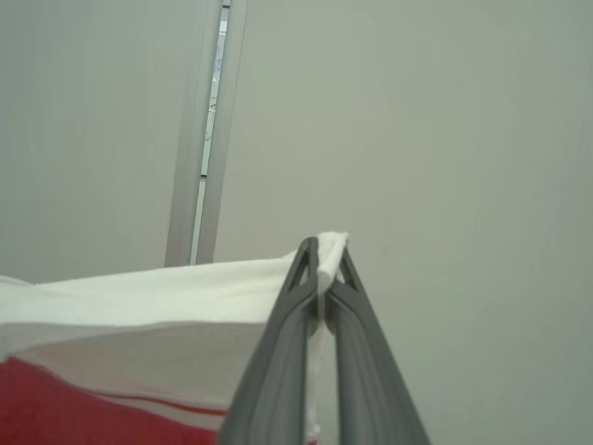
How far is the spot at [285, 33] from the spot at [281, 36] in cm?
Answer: roughly 0.9 cm
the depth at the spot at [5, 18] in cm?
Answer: roughly 54.5 cm
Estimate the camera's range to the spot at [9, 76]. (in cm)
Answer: roughly 54.9 cm
